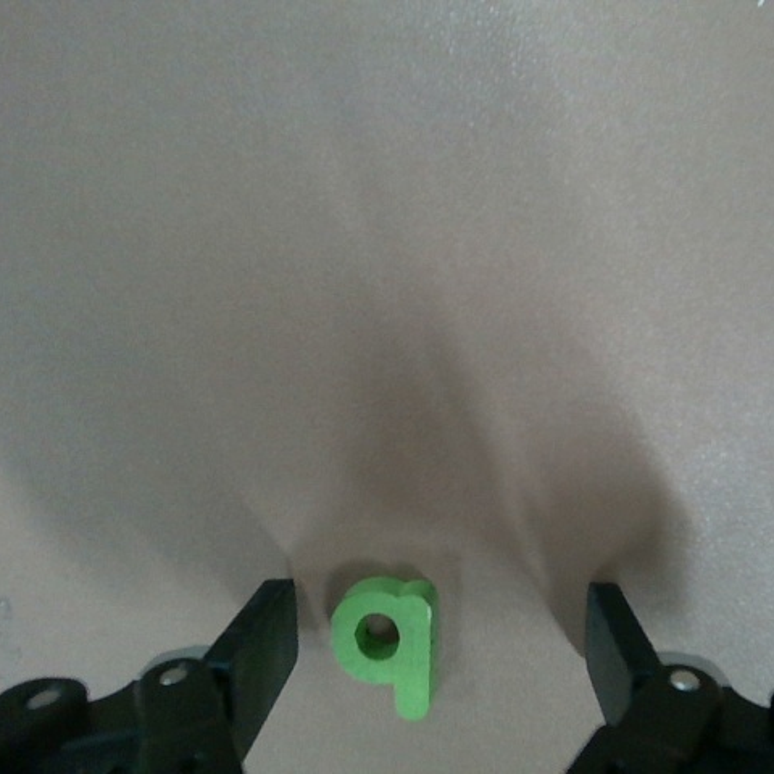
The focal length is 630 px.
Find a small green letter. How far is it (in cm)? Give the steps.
Pixel: (379, 660)
Edges: (334, 649), (434, 649)
Size in pixels = 434 - 334 = 100 px
True size ≈ 2.4 cm
Distance from the camera = focal length * true size / size in pixels = 630 * 2.4 / 100 = 15.1 cm
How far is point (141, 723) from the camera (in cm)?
9.7
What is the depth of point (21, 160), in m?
0.14
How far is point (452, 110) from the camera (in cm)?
13.2
